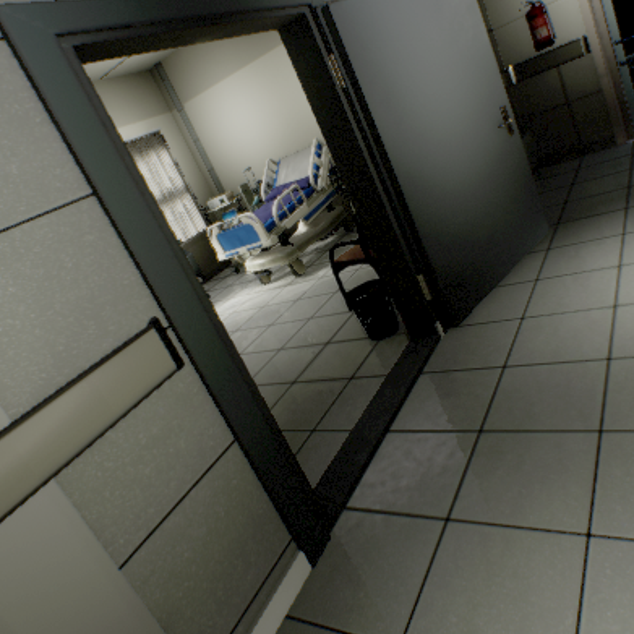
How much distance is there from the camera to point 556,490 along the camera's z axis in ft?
6.36

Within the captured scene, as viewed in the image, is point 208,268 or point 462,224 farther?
point 208,268

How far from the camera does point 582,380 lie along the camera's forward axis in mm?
2393

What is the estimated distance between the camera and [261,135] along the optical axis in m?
7.52

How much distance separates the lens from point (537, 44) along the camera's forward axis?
5.06m

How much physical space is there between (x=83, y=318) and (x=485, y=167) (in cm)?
289

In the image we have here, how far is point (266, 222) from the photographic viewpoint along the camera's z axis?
5.72 meters

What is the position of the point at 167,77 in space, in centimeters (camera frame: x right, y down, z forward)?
(-230, -374, 781)

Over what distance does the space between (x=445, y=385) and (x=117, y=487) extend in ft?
5.94

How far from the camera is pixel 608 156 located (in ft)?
16.9

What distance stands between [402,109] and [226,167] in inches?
224

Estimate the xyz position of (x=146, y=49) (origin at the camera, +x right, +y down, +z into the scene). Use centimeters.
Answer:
(-68, -108, 201)

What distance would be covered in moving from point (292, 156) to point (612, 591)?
6.22 meters

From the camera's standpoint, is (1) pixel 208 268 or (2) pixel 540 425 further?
(1) pixel 208 268

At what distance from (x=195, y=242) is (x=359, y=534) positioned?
674 centimetres

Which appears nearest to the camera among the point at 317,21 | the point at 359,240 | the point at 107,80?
the point at 317,21

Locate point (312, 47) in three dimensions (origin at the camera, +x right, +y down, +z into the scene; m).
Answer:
(-0.02, -1.47, 2.72)

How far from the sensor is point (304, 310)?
4989mm

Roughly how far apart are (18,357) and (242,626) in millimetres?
1186

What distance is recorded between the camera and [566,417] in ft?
7.33

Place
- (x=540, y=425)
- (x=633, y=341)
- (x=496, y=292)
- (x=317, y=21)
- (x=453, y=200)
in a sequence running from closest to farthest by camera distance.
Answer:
(x=540, y=425) < (x=633, y=341) < (x=317, y=21) < (x=453, y=200) < (x=496, y=292)

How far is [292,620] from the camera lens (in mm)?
1969

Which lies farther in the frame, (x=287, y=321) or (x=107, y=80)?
(x=107, y=80)
